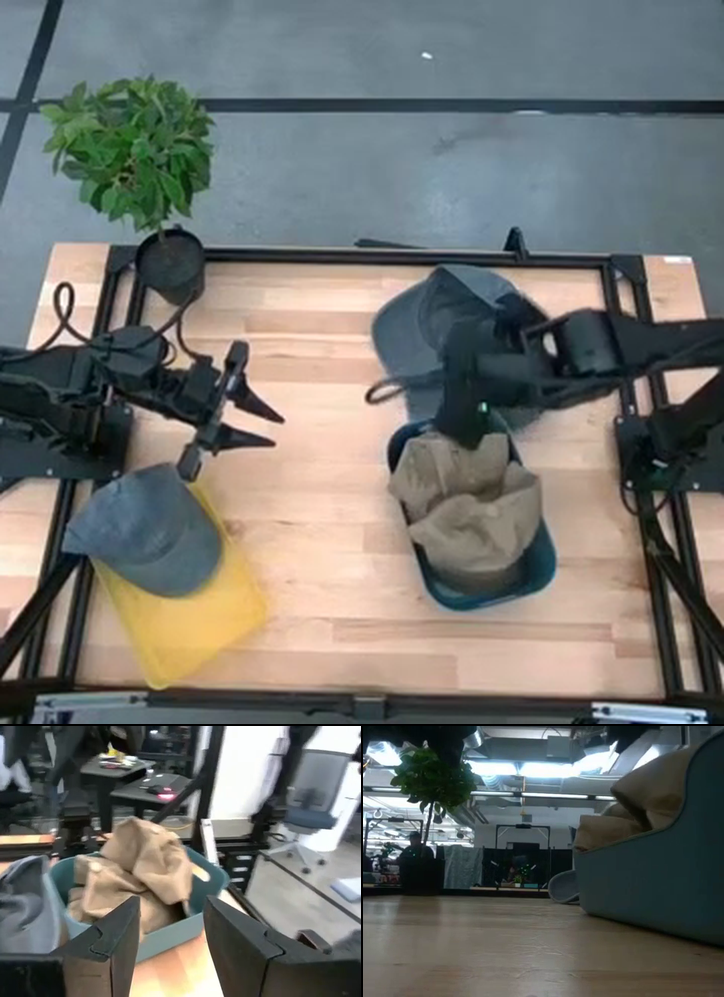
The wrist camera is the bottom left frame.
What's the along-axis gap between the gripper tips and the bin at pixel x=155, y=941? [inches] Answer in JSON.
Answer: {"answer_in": 8.4}
